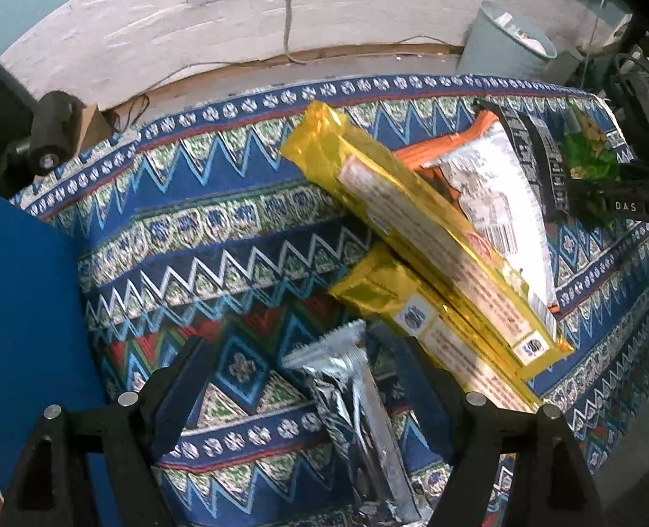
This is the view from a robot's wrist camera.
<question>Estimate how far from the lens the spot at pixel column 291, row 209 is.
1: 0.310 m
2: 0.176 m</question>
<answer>2</answer>
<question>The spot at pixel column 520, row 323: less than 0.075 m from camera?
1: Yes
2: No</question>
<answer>2</answer>
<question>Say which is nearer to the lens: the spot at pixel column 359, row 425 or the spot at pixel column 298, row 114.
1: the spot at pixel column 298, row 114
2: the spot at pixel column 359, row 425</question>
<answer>2</answer>
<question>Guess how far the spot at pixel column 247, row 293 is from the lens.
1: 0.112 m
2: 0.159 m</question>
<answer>2</answer>
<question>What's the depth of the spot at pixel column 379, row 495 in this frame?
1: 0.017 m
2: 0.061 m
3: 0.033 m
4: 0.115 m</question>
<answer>4</answer>
